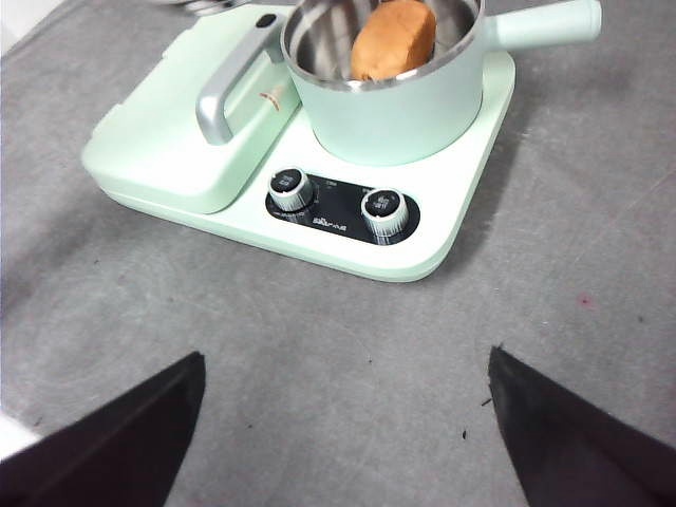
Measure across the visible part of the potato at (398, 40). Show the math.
Actual size ~ 6.2 cm
Edges: (355, 40), (434, 40)
Size in the image = 434 - 355 = 79 px
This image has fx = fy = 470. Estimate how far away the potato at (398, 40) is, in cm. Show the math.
Depth = focal length * actual size / size in the image = 470 * 6.2 / 79 = 36.9 cm
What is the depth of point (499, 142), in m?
0.453
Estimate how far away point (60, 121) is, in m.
0.634
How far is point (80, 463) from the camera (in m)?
0.074
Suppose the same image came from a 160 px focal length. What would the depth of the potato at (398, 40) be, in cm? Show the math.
Depth = focal length * actual size / size in the image = 160 * 6.2 / 79 = 12.6 cm
